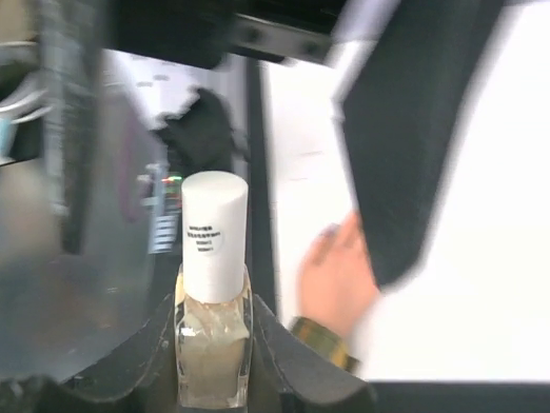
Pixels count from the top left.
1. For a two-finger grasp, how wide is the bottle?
Around 2 cm, I'd say.
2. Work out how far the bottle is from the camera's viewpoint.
Roughly 11 cm from the viewpoint.
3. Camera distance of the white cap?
Maybe 9 cm.
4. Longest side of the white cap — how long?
About 3 cm, I think.
